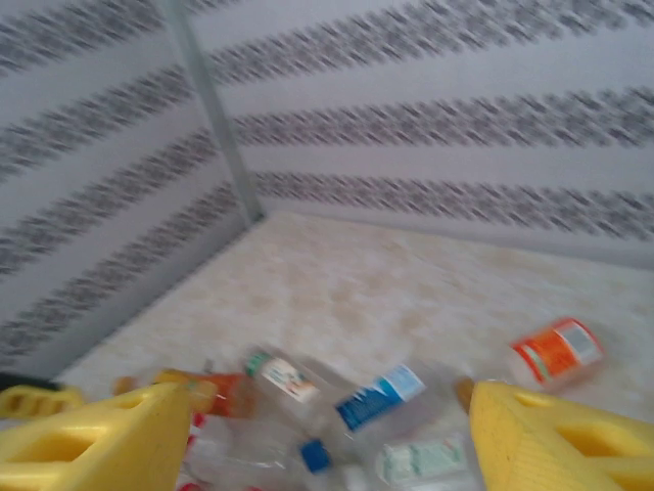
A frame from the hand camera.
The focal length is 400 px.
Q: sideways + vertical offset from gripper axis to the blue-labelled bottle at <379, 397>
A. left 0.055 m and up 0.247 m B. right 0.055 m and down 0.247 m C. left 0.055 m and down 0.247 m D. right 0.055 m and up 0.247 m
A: B.
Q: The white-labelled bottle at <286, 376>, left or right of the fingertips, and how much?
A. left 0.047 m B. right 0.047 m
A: A.
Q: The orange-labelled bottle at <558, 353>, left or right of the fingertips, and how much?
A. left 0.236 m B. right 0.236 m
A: B.
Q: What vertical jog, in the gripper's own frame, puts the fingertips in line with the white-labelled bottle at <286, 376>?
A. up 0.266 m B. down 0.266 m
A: B.
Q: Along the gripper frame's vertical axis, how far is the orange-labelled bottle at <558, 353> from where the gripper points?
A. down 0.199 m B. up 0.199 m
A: A.
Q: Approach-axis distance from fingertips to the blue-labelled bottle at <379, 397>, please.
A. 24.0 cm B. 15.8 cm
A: A.
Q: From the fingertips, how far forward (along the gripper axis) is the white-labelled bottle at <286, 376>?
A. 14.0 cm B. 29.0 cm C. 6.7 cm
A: B.
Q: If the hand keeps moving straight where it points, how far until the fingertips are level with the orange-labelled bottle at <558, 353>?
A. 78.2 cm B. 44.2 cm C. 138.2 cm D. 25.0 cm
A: D.
